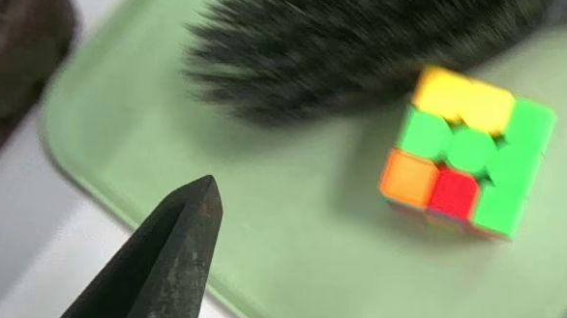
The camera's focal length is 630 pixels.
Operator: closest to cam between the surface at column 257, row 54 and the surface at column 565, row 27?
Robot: The surface at column 257, row 54
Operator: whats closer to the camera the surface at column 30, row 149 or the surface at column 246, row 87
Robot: The surface at column 246, row 87
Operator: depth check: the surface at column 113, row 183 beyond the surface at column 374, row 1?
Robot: Yes
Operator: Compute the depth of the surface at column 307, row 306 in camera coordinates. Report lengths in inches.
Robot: 12 inches
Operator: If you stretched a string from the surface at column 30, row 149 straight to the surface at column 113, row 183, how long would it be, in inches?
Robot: 2 inches
